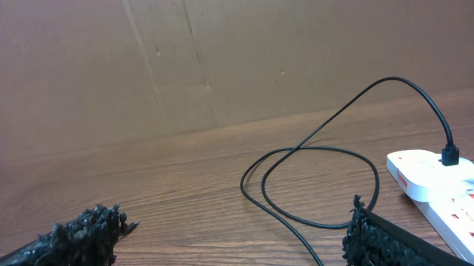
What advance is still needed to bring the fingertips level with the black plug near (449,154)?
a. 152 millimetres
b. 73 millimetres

a

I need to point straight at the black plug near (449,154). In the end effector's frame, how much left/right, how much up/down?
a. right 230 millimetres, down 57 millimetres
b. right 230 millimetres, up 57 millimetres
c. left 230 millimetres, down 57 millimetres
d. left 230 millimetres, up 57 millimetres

a

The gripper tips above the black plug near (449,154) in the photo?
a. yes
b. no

b

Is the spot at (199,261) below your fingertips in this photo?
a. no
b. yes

b

